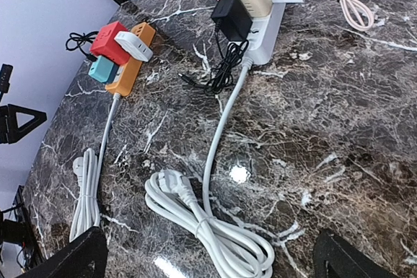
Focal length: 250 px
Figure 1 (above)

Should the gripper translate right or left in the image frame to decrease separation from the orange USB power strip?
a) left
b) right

a

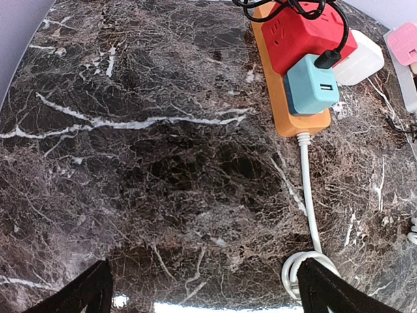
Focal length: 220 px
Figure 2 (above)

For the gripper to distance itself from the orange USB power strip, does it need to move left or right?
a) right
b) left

b

